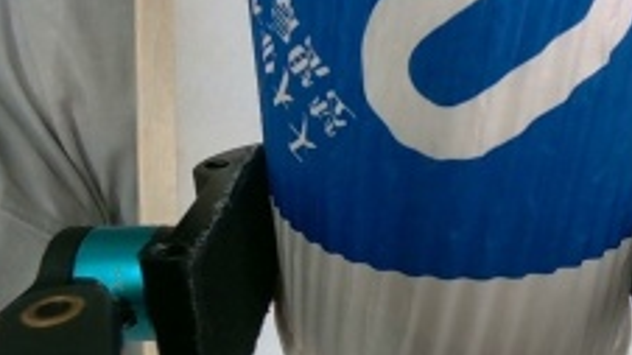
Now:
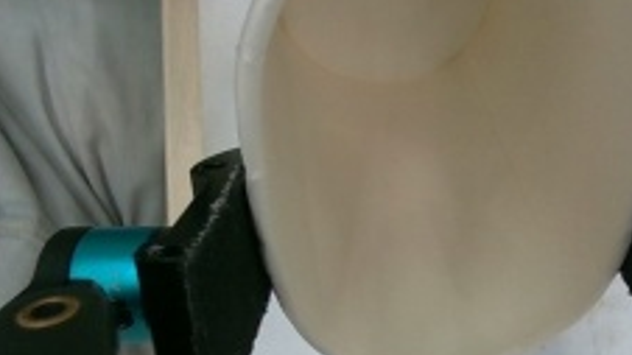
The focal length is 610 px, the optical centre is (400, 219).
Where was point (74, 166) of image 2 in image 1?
[45, 128]
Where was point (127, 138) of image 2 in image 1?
[102, 99]
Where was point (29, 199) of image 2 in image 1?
out of view
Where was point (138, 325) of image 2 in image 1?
on the gripper
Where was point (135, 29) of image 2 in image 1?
out of view
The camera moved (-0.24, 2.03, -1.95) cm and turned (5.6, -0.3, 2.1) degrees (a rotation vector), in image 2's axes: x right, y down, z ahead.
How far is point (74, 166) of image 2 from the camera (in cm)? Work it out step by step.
Match in image 1: (45, 128)
Lens distortion: small
Corrected for the turn = (45, 128) rotated by (-5.6, 0.3, -2.1) degrees = (50, 201)
Disparity in y = 201 - 166 = 35 px
Pixels from centre = 201 - 219 = -18 px
Depth = (focal length * move down - pixels from centre * move ahead) / disparity = (610 * 2.03 - (-18) * (-1.95)) / 35 = (1238.3 - 35.1) / 35 = 1203.2 / 35 = 34.4 cm
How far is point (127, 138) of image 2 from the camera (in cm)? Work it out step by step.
Match in image 1: (102, 99)
Lens distortion: small
Corrected for the turn = (102, 99) rotated by (-5.6, 0.3, -2.1) degrees = (107, 171)
Disparity in y = 171 - 138 = 33 px
Pixels from centre = 171 - 219 = -48 px
Depth = (focal length * move down - pixels from centre * move ahead) / disparity = (610 * 2.03 - (-48) * (-1.95)) / 33 = (1238.3 - 93.6) / 33 = 1144.7 / 33 = 34.7 cm
